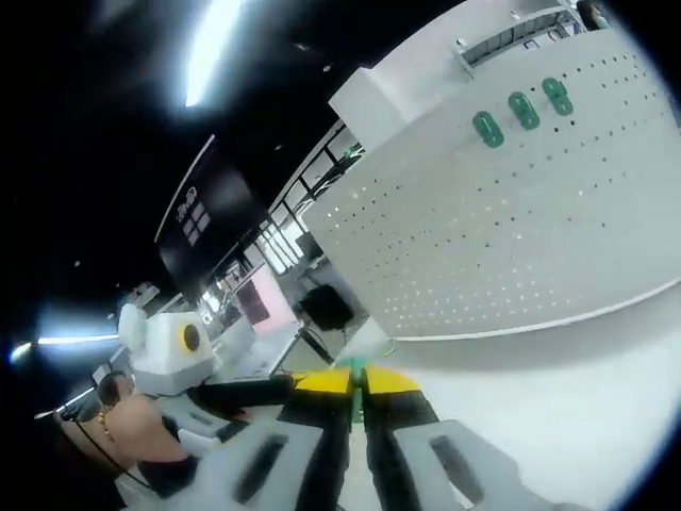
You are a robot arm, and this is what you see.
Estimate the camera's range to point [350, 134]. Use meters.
3.430
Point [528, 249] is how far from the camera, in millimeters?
232
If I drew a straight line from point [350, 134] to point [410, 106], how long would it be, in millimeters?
1463
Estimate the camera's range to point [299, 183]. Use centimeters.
480.8
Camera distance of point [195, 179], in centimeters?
56.0
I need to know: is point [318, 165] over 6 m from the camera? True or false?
False.
